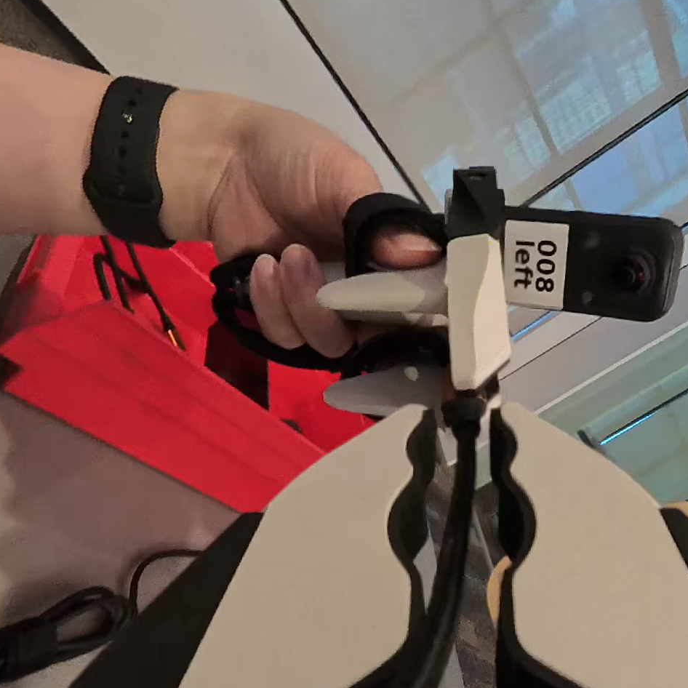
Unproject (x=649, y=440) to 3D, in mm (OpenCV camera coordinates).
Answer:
(2547, 798, 4365)

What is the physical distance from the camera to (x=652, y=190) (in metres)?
3.190

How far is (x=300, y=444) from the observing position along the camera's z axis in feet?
1.410

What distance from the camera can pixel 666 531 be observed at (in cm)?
7.8

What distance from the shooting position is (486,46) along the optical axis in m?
2.789

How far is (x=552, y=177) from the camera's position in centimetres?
312.5

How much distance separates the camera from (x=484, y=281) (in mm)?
165

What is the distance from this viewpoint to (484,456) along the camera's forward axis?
3.319 meters

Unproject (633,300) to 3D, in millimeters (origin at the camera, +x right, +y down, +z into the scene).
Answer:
(134, -19, 253)

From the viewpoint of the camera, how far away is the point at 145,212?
277 mm

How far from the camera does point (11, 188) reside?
0.925 ft
